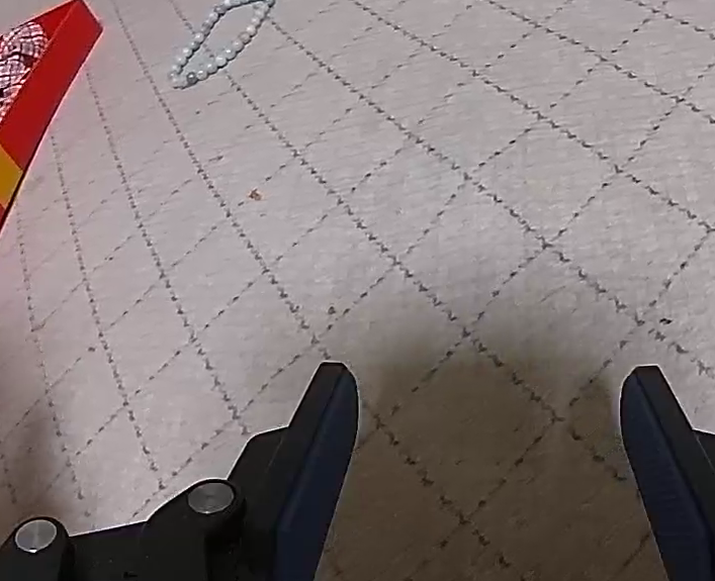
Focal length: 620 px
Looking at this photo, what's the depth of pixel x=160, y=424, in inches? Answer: 7.5 in
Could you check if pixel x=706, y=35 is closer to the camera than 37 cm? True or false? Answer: true
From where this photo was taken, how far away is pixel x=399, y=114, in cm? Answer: 21.6 cm
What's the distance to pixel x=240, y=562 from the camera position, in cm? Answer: 7.6 cm
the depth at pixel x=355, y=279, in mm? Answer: 187 mm
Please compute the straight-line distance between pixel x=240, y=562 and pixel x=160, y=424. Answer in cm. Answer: 12.3 cm
